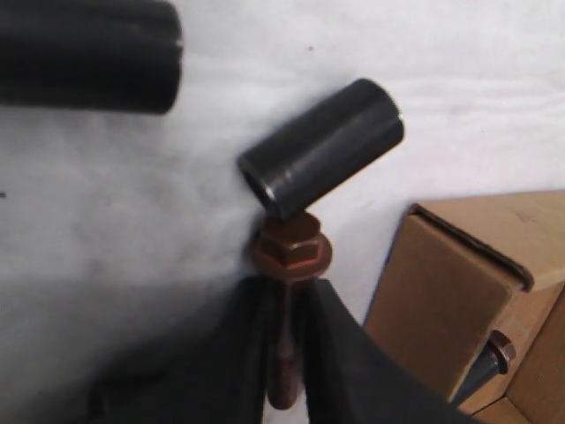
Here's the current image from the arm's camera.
The black sleeve near x=322, y=146 sits nine centimetres from the camera.
From the black sleeve near x=322, y=146 to the surface at x=64, y=199 it is five centimetres.
The copper bolt near x=290, y=250 sits ten centimetres from the camera.
